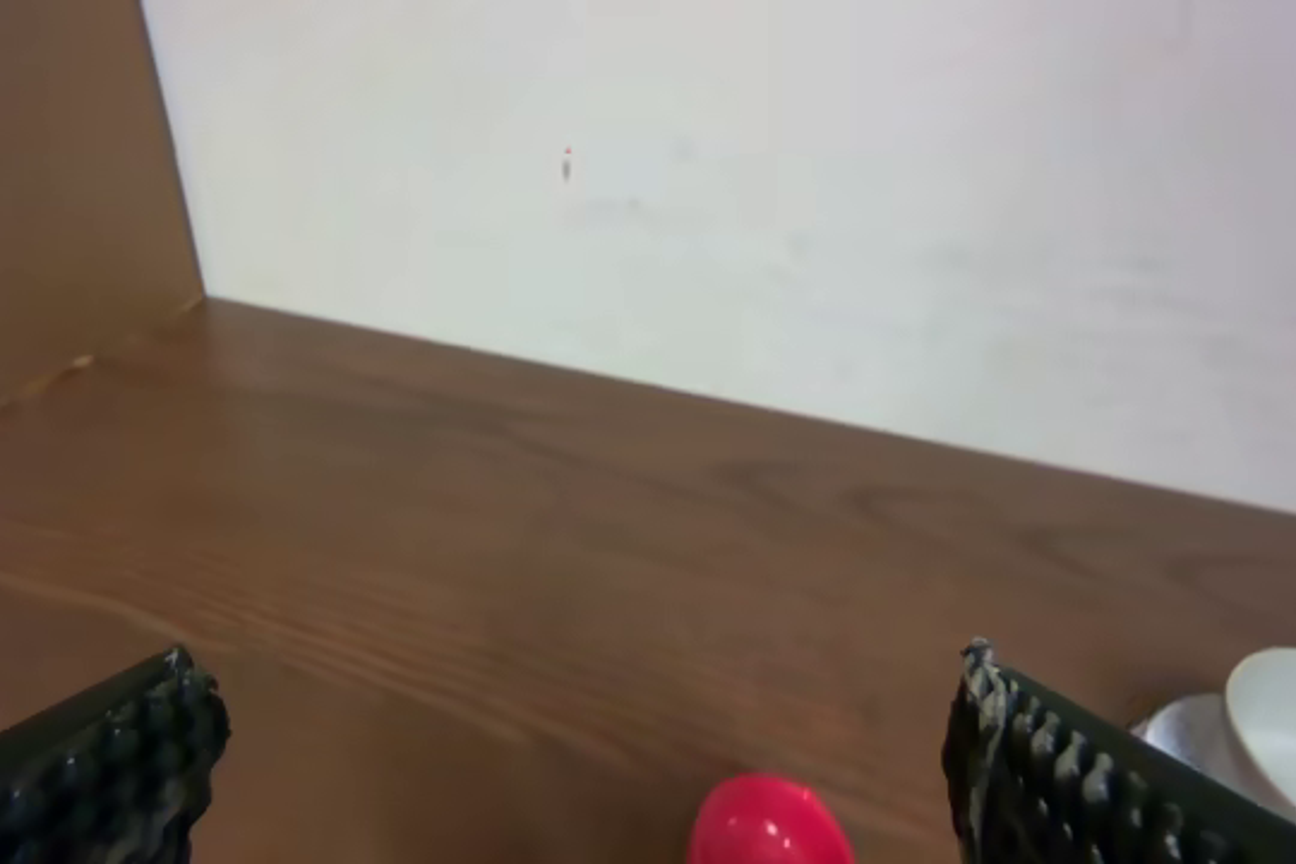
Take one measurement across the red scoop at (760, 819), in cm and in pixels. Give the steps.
Actual size ~ 5.6 cm
Edges: (697, 819), (834, 819)
Size in pixels = 834 - 697 = 137 px
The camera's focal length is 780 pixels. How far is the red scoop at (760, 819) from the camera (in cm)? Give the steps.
Depth = focal length * actual size / size in pixels = 780 * 5.6 / 137 = 31.9 cm
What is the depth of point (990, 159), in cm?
50.8
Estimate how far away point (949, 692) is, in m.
0.41
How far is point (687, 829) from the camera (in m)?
0.34
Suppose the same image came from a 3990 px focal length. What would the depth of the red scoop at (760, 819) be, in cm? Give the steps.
Depth = focal length * actual size / size in pixels = 3990 * 5.6 / 137 = 163.1 cm
